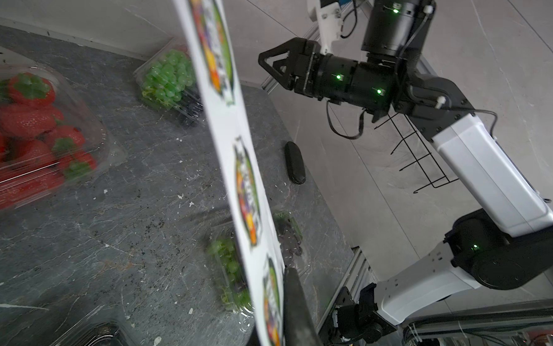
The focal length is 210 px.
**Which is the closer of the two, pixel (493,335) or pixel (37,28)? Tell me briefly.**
Pixel (37,28) is the nearer one.

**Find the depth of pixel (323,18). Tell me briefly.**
11.3 in, roughly.

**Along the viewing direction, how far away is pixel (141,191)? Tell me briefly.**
About 14.4 in from the camera.

